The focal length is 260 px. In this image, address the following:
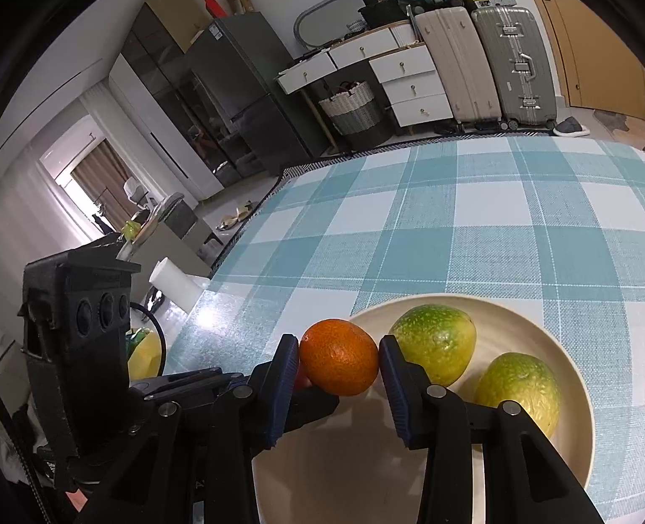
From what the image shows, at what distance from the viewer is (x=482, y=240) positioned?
0.634 ft

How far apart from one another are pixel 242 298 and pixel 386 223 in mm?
194

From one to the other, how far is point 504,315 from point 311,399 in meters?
0.118

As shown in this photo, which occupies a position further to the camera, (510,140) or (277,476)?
(510,140)

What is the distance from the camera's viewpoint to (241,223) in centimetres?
188.1

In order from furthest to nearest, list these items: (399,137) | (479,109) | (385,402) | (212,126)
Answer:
(212,126)
(399,137)
(479,109)
(385,402)

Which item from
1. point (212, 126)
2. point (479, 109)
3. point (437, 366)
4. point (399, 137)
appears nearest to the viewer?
point (437, 366)

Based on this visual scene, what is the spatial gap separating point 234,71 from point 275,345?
6.992 ft

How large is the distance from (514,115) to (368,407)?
156.8 cm

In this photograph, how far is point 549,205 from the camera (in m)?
0.172

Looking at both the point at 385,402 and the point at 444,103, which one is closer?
the point at 385,402

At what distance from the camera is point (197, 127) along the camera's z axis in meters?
2.452

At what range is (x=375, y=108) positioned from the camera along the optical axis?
147.8 cm

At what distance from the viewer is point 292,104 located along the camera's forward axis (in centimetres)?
175.0

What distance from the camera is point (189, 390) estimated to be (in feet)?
0.402

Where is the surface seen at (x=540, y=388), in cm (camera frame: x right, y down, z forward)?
(9.2, 5.2, 7.0)

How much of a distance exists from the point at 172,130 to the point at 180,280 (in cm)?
303.9

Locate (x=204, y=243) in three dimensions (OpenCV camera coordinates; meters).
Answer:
(-0.838, -0.142, 1.699)

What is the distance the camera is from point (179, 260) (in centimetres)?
119.8

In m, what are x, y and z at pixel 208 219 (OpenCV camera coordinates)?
(-1.262, -0.480, 2.647)

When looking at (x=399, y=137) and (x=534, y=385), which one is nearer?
(x=534, y=385)

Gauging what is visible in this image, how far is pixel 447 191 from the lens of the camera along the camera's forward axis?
257 mm

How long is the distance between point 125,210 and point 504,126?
5.144 m
